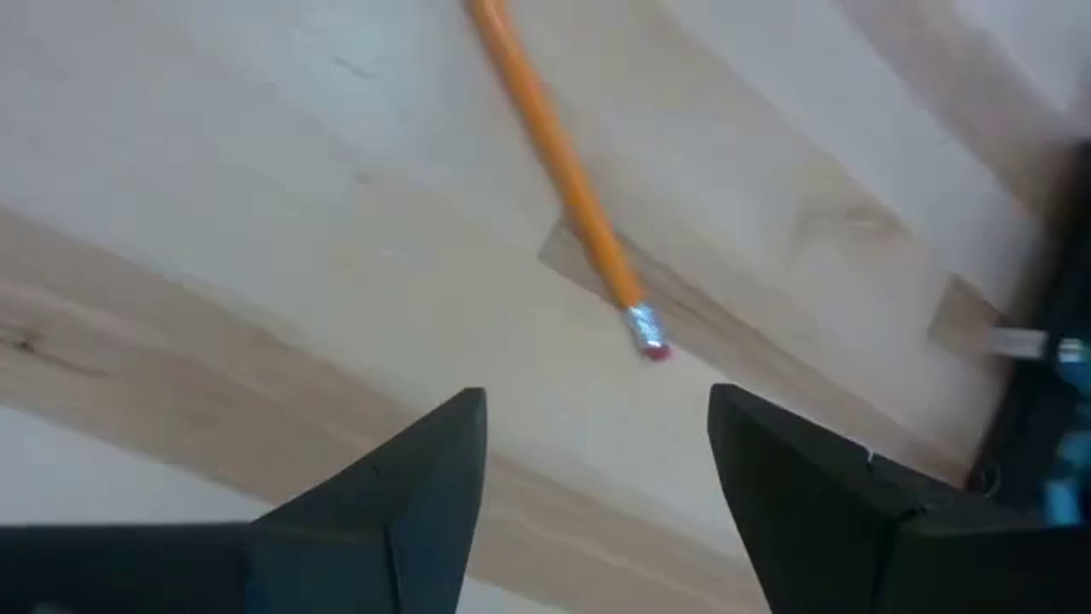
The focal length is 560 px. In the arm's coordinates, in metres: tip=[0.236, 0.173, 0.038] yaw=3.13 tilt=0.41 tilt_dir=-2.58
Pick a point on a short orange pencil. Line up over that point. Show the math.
Short orange pencil: at (542, 111)
Going straight down, the gripper lands at: (518, 349)
Error right in the image ≈ 0.008 m
Error up in the image ≈ 0.067 m
Image right, in the arm's axes = (cos(yaw), sin(yaw)) = (cos(3.13), sin(3.13)) = (-1.000, 0.012)
Image up, in the arm's axes = (-sin(yaw), cos(yaw)) = (-0.012, -1.000)
Move = error right · image right + error up · image up = 0.008 · (-1.000, 0.012) + 0.067 · (-0.012, -1.000) = (-0.009, -0.067) m
New position = tip + move = (0.236, 0.173) + (-0.009, -0.067) = (0.227, 0.106) m
Length of the move = √((-0.009)² + (-0.067)²) = 0.068 m
Lined up to begin with (within 0.02 m)? 0.068 ≥ 0.02, so no
